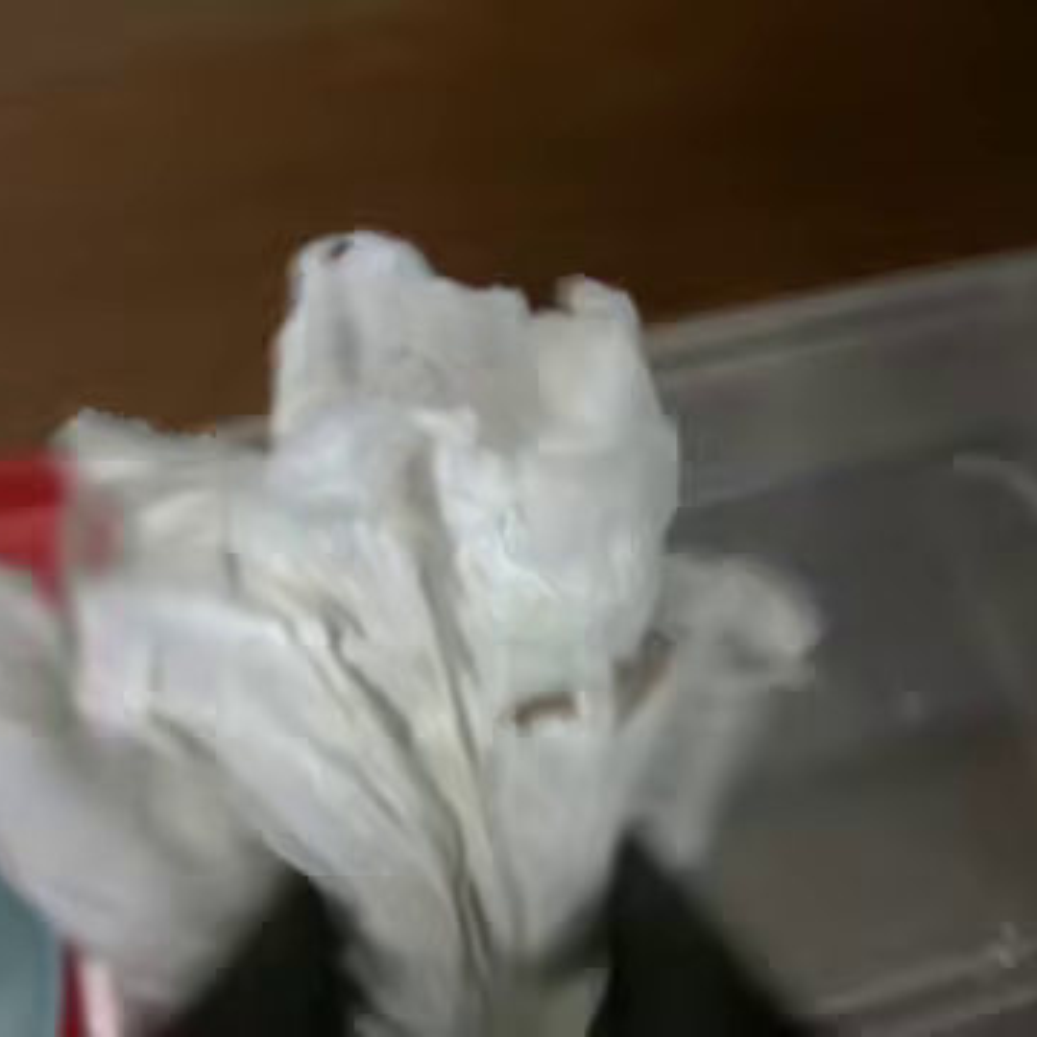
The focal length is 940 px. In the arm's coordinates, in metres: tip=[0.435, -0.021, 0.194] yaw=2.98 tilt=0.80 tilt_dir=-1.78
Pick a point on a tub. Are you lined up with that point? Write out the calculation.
Tub: at (986, 692)
Going straight down, the gripper lands at: (458, 873)
Offset right in the image ≈ 0.168 m
Offset up in the image ≈ 0.055 m
Image right, in the arm's axes = (cos(yaw), sin(yaw)) = (cos(2.98), sin(2.98)) = (-0.987, 0.161)
Image up, in the arm's axes = (-sin(yaw), cos(yaw)) = (-0.161, -0.987)
Move = offset right × image right + offset up × image up = 0.168 × (-0.987, 0.161) + 0.055 × (-0.161, -0.987) = (-0.175, -0.027) m
Target = tip + move = (0.435, -0.021) + (-0.175, -0.027) = (0.260, -0.048) m
Length of the move = √((-0.175)² + (-0.027)²) = 0.177 m
Lined up (within 0.02 m)? 0.177 ≥ 0.02, so no
